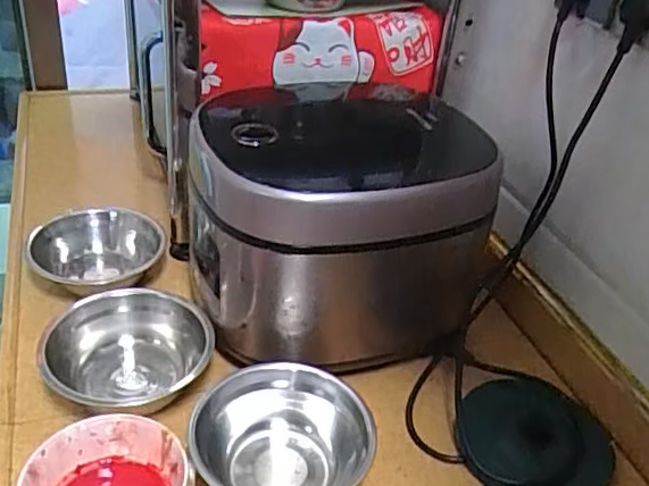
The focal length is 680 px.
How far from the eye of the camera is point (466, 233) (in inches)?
25.18

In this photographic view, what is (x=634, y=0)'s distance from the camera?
1.909 ft

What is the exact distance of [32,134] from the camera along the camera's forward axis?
3.794ft

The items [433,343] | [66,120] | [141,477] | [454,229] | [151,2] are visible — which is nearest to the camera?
[141,477]

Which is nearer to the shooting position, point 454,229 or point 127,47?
point 454,229

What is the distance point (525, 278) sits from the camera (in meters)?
0.747

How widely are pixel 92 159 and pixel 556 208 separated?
2.473 ft

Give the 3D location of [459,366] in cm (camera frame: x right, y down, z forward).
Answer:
(13.8, 12.6, 68.9)

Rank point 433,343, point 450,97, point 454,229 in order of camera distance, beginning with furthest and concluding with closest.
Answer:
point 450,97
point 433,343
point 454,229

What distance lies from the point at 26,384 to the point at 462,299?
1.421 ft

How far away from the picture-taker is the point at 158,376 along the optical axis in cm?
68.4

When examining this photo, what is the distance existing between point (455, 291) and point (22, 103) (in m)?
0.901

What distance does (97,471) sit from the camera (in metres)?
0.548

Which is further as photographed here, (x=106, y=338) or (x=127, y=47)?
(x=127, y=47)

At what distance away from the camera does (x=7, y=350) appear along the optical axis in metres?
0.684

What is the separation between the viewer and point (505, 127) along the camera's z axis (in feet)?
2.774

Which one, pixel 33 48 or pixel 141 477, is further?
pixel 33 48

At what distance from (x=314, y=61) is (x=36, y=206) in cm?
57.2

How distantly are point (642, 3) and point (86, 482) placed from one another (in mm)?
610

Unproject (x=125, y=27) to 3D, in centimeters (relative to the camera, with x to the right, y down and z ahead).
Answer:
(-34.0, -36.8, 115.7)

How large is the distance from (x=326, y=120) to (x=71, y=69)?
0.669 metres

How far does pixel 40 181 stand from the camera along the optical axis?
111.7 centimetres

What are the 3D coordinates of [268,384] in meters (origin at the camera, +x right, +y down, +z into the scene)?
(-0.050, 0.128, 0.614)
